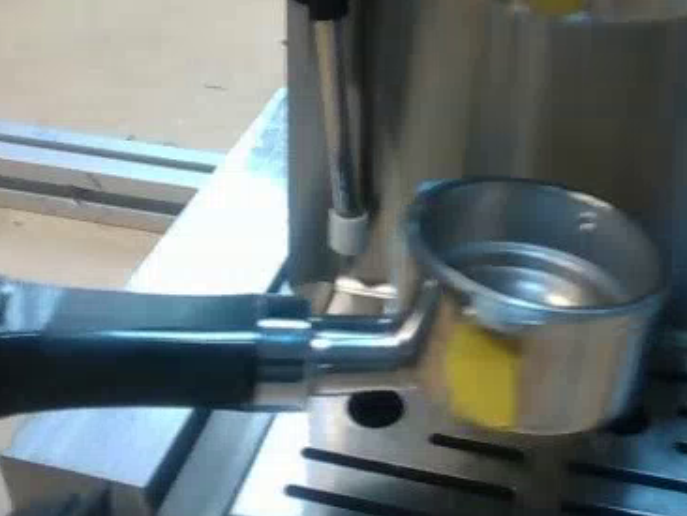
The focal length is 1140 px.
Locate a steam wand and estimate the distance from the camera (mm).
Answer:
(331, 100), 361 mm

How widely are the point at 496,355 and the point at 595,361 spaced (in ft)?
0.067

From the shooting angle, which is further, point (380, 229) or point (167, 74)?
point (167, 74)

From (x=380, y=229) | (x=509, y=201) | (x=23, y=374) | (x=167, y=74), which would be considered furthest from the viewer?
(x=167, y=74)

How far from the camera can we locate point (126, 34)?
0.717 meters

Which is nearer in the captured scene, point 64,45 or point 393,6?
point 393,6

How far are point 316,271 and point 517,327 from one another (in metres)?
0.194

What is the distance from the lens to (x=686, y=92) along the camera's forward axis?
0.333 meters

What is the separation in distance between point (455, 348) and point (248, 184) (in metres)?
0.255

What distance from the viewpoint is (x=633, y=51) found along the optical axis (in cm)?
33.0

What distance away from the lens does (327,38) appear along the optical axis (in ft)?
1.140

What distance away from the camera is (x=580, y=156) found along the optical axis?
354 millimetres

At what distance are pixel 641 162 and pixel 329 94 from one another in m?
0.098

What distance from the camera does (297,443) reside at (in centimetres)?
35.0

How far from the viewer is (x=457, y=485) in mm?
337

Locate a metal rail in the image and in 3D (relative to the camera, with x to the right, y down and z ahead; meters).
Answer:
(15, 156), at (-0.153, -0.047, 0.547)

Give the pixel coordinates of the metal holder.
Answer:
(541,297)

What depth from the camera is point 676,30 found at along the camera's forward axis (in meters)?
0.323

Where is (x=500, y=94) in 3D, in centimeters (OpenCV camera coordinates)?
(4.8, -5.0, 35.0)

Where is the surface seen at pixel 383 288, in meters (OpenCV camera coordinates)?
(0.014, 0.011, 0.406)
